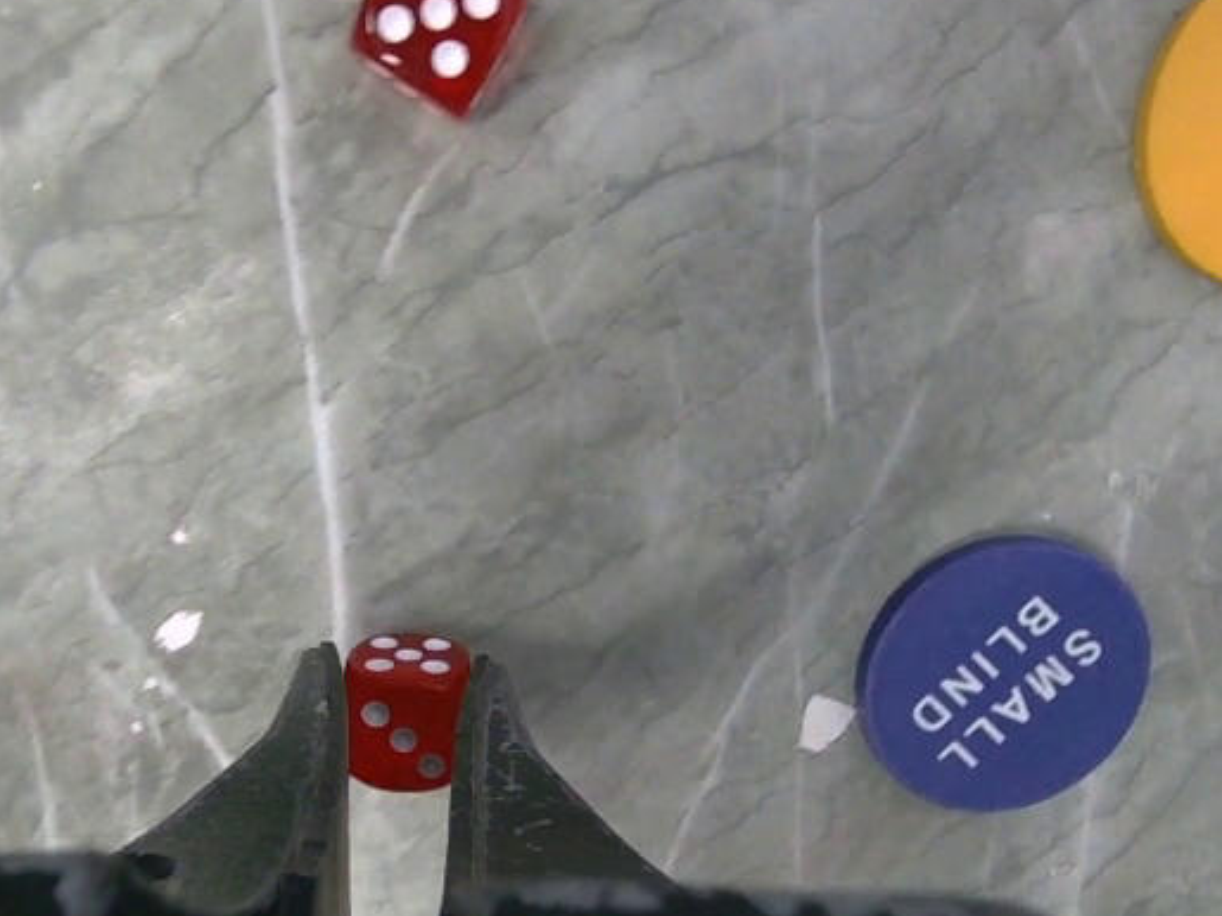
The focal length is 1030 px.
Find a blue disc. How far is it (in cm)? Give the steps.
Position in the image: (1004, 649)
Opposite edges: (896, 778), (1106, 568)
Size in the image = √((1106 − 896)² + (778 − 568)²) = 297 px
Actual size ≈ 4.7 cm
Distance = focal length × actual size / size in the image = 1030 × 4.7 / 297 = 16.3 cm
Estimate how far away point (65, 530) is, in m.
0.157
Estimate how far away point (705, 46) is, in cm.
14.1
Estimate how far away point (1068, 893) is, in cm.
18.1
